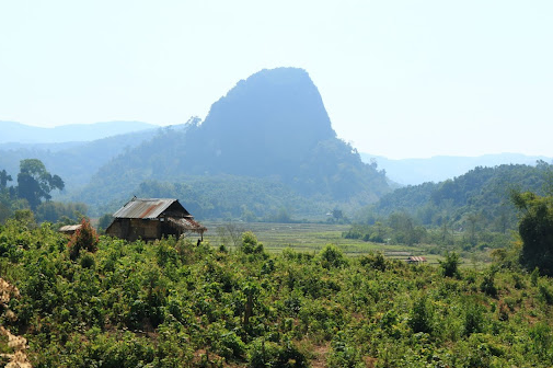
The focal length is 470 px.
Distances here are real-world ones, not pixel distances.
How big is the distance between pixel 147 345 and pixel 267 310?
19.6ft

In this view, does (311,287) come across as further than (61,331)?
Yes

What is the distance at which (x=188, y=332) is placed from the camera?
13963mm

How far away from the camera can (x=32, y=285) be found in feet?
41.8

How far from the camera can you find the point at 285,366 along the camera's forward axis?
42.3 ft

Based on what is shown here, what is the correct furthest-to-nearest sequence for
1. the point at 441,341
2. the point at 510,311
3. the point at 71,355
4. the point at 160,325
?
the point at 510,311
the point at 441,341
the point at 160,325
the point at 71,355

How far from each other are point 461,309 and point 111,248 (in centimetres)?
1530

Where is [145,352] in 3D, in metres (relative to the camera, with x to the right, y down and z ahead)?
(-3.15, 4.05, 11.55)

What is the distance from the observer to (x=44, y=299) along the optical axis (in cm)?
1263

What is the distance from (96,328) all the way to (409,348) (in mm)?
9070

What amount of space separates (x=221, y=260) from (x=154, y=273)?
8719mm

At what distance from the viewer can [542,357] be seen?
49.8 feet

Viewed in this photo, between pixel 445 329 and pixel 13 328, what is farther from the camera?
pixel 445 329

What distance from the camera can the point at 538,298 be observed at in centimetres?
2604

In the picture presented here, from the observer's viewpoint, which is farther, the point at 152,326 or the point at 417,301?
the point at 417,301

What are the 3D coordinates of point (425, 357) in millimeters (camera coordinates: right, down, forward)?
(4431, 5168, 13862)

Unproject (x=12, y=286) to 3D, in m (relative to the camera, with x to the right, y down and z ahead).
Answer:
(-6.84, 2.67, 12.66)

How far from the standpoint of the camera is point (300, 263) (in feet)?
90.4

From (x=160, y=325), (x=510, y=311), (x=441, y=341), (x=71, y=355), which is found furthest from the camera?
(x=510, y=311)

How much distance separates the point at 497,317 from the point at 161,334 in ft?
53.4

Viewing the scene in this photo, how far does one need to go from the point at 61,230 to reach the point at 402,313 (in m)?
25.2

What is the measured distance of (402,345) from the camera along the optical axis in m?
14.9

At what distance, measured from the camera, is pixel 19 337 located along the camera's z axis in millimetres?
10477
